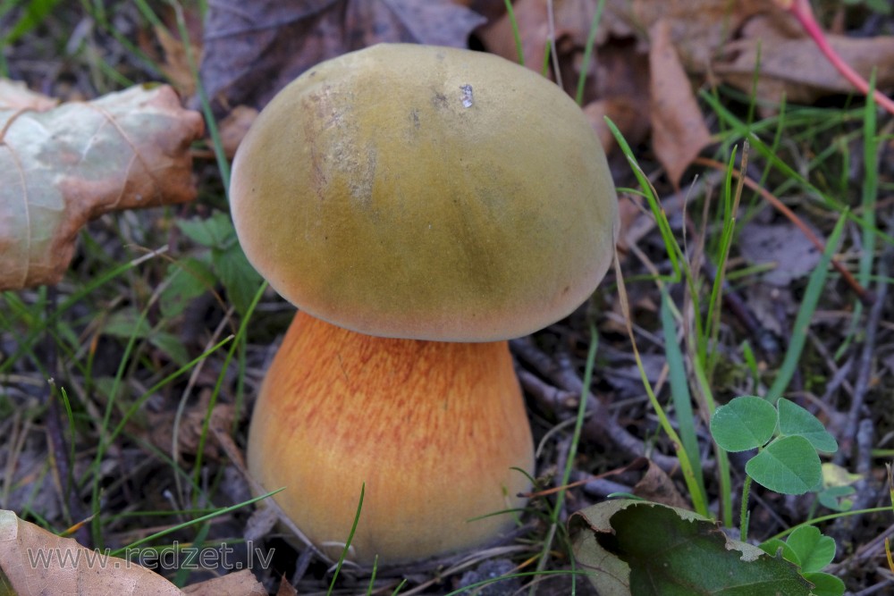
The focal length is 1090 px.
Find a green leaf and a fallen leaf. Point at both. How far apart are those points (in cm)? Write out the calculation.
Green leaf: pixel (787, 466), depth ≈ 20.7 cm
Fallen leaf: pixel (672, 108), depth ≈ 31.0 cm
Offset across the image ≈ 8.6 cm
Depth offset = 31.0 − 20.7 = 10.3 cm
Straight-line distance = √(offset across the image² + depth offset²) = √(8.6² + 10.3²) = 13.4 cm
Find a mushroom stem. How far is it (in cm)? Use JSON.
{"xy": [391, 440], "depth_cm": 22.3}
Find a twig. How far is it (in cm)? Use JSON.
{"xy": [797, 222], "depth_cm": 28.8}
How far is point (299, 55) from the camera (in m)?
0.309
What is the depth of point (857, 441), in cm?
25.6
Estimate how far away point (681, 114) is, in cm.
30.9
